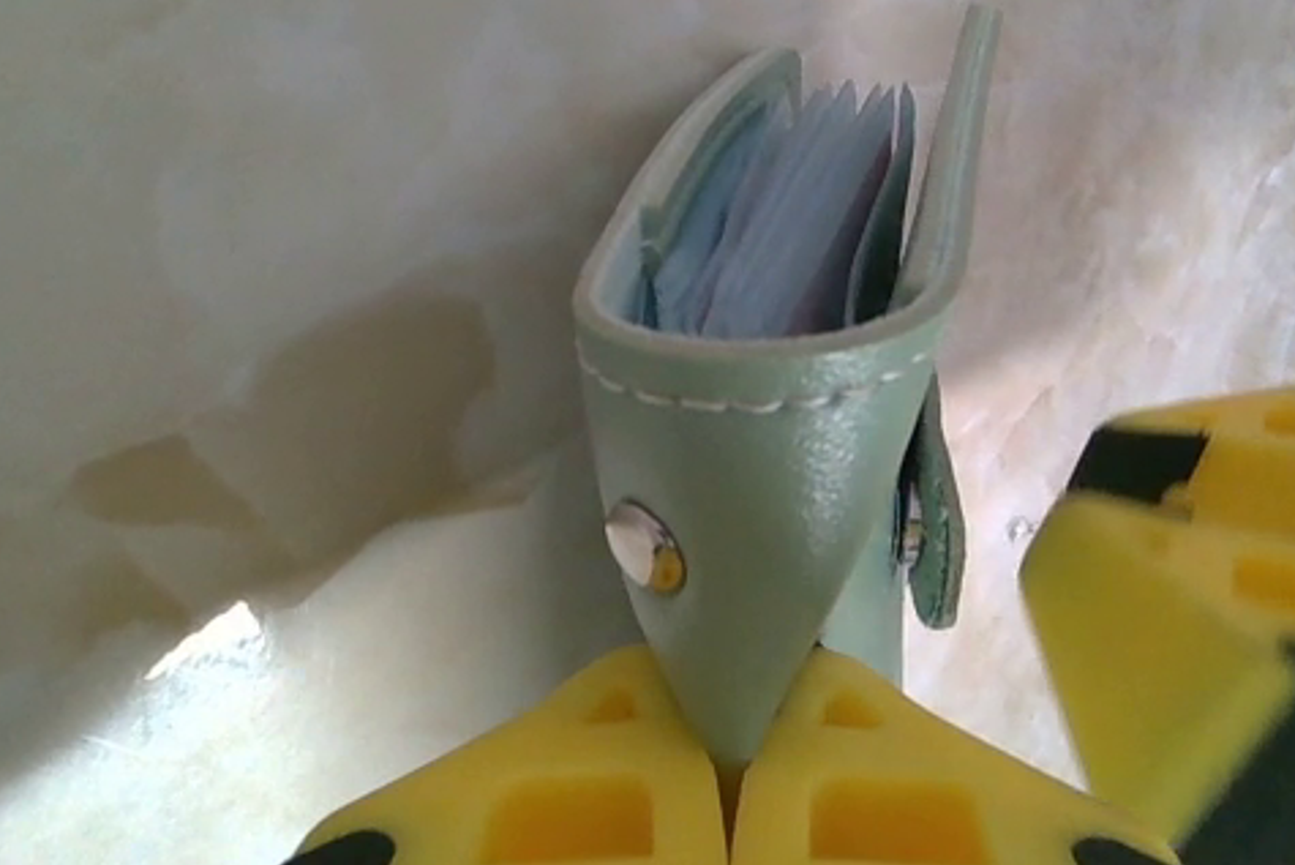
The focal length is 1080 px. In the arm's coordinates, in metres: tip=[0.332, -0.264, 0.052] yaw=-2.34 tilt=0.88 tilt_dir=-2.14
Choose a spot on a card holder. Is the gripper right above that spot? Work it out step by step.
Card holder: at (775, 476)
Where the gripper would land: (478, 581)
Offset right in the image ≈ -0.013 m, ignoring height (the point only appears right of the landing spot because of the viewpoint)
Offset up in the image ≈ 0.032 m
Image right, in the arm's axes = (cos(yaw), sin(yaw)) = (cos(-2.34), sin(-2.34)) = (-0.696, -0.718)
Image up, in the arm's axes = (-sin(yaw), cos(yaw)) = (0.718, -0.696)
Move = offset right * image right + offset up * image up = -0.013 * (-0.696, -0.718) + 0.032 * (0.718, -0.696) = (0.032, -0.013) m
Target = tip + move = (0.332, -0.264) + (0.032, -0.013) = (0.364, -0.277) m
Length of the move = sqrt(0.032^2 + (-0.013)^2) = 0.035 m
Lined up (within 0.02 m)? 0.035 >= 0.02, so no
